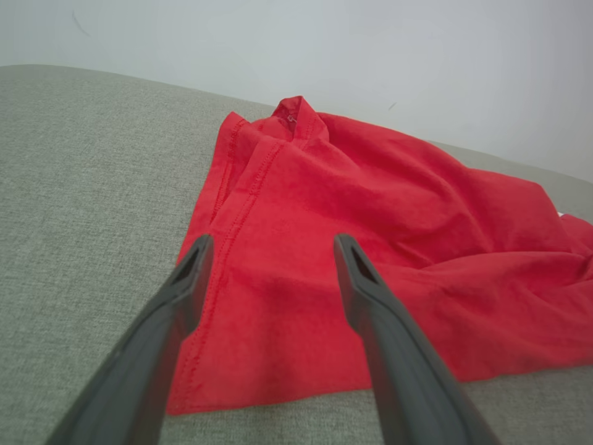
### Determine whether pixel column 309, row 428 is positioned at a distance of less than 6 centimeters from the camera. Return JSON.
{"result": false}

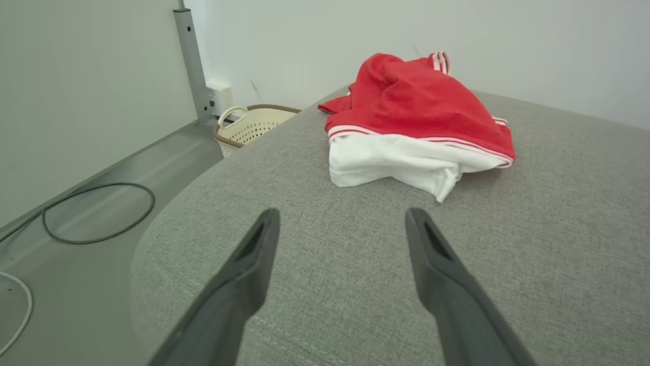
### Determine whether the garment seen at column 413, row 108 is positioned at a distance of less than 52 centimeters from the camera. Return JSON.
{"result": true}

